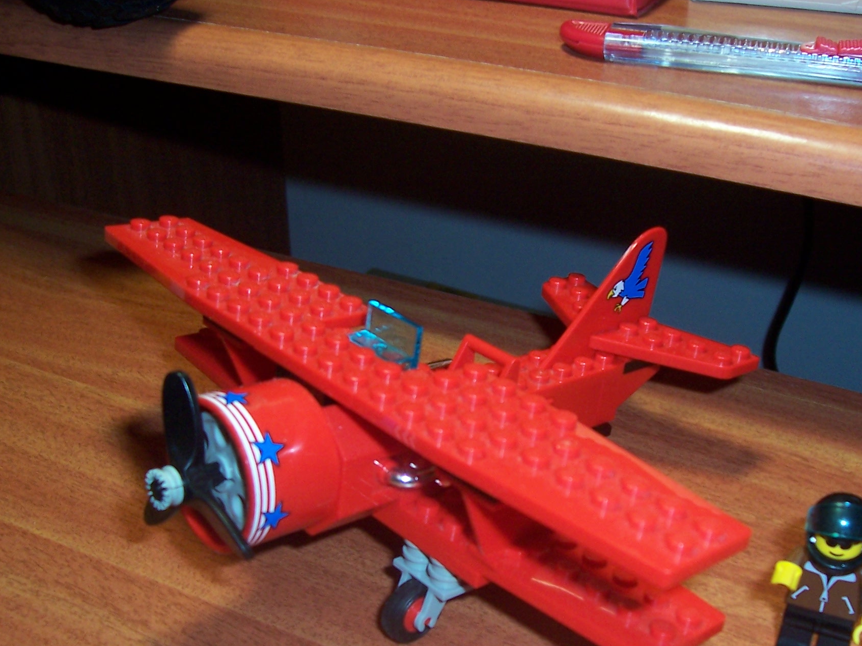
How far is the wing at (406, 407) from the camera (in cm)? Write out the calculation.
Opposite edges: (113, 224), (719, 558)
Real size ~ 14.1 cm
Size in the image = sqrt((719 - 113)**2 + (558 - 224)**2) = 692 px
Focal length ~ 1150 px
Depth = focal length * real size / size in the image = 1150 * 14.1 / 692 = 23.4 cm
